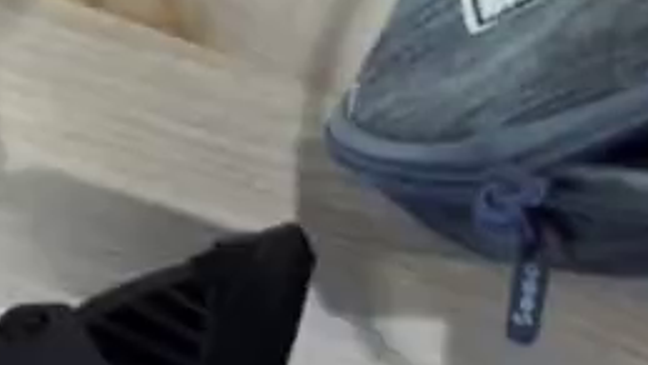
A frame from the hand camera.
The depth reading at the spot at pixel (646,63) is 181 mm.
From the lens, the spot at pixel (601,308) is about 262 mm away.
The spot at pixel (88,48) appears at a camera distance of 289 mm.
